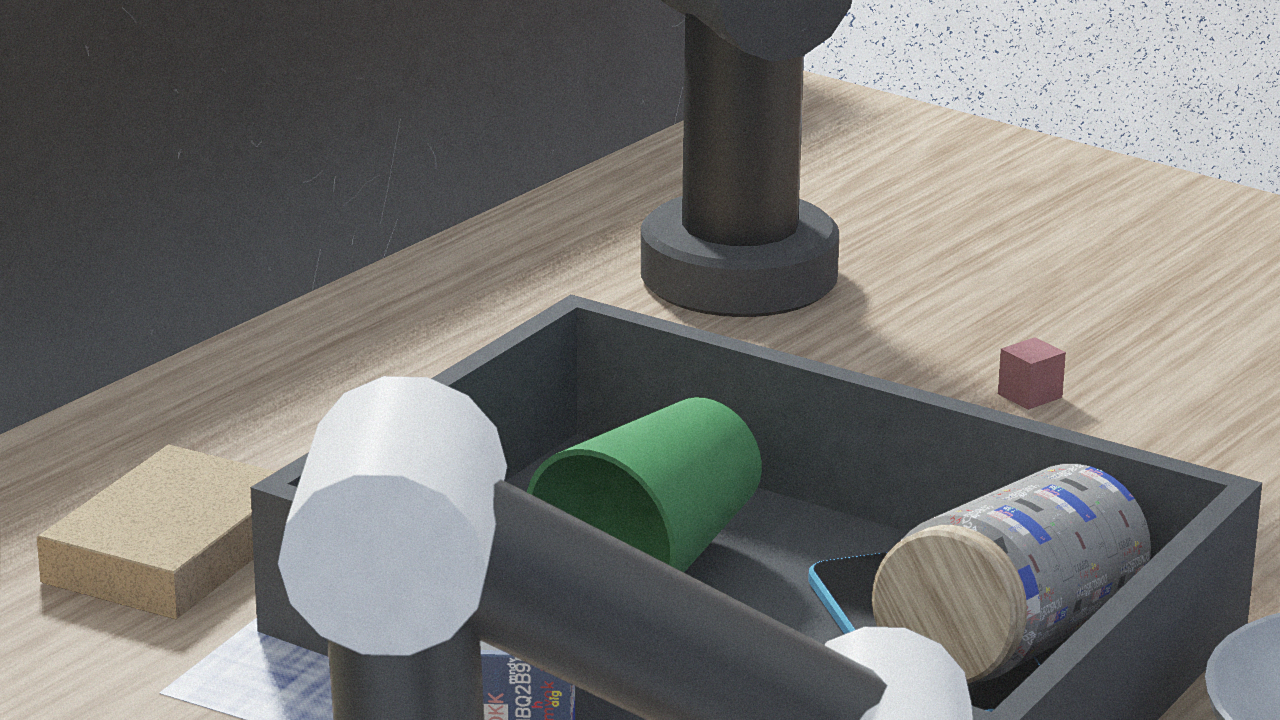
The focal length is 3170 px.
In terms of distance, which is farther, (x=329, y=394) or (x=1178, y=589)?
(x=329, y=394)

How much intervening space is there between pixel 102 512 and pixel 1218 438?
1.896 ft

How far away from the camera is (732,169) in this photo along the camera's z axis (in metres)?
1.774

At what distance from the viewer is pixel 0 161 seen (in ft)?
5.634

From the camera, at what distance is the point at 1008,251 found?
1.880m

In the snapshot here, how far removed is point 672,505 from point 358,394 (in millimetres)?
564

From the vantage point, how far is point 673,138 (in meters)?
2.044

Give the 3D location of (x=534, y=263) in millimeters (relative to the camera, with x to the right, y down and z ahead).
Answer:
(-62, -57, 1857)

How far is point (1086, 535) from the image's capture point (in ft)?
4.578

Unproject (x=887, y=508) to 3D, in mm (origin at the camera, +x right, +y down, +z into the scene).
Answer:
(121, 73, 1553)

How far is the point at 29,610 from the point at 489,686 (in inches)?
11.33

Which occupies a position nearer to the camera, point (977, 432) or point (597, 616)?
point (597, 616)

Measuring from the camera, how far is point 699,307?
1789 millimetres

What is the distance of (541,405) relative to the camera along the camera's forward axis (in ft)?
5.278

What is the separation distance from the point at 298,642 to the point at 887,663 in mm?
540

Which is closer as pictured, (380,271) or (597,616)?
(597,616)

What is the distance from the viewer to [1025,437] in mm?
1494
